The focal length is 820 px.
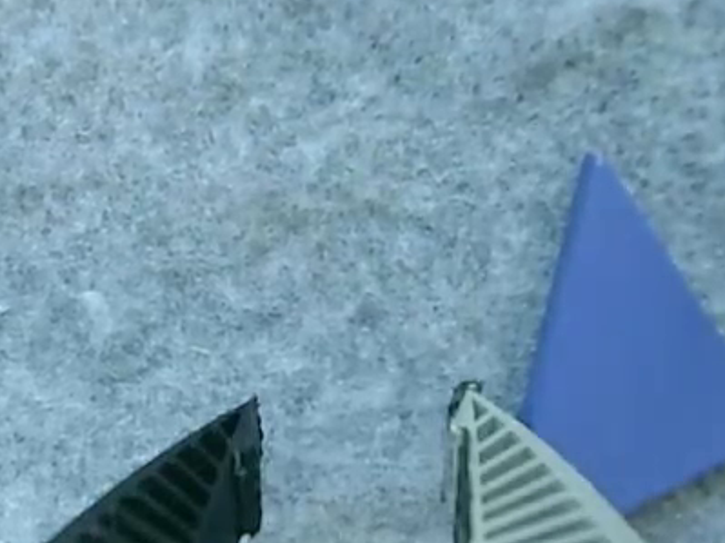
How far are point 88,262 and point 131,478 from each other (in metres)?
0.04

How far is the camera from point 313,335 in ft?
0.43

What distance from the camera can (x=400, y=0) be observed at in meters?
0.12

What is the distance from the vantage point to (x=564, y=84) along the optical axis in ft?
0.40

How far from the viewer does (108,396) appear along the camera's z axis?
13.6 cm

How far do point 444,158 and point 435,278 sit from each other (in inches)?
0.72

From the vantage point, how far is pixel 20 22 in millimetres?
127

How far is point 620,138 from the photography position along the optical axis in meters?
0.12

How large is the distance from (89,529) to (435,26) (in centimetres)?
8.4

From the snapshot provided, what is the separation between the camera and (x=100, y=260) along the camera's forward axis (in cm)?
13.2

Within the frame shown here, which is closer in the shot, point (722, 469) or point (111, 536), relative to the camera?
point (111, 536)

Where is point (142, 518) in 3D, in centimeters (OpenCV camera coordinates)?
(-2.7, 3.0, 9.7)

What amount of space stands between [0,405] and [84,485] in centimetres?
2.0

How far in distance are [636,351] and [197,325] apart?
67 mm

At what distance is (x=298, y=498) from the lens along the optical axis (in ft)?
0.45

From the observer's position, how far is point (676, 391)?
0.12 m

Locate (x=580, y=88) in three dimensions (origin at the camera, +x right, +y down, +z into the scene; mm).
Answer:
(31, -26, 122)

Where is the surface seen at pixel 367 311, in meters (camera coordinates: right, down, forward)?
(0.001, 0.006, 0.129)

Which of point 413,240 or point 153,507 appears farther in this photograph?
point 413,240

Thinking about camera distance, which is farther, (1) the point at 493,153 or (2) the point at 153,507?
(1) the point at 493,153
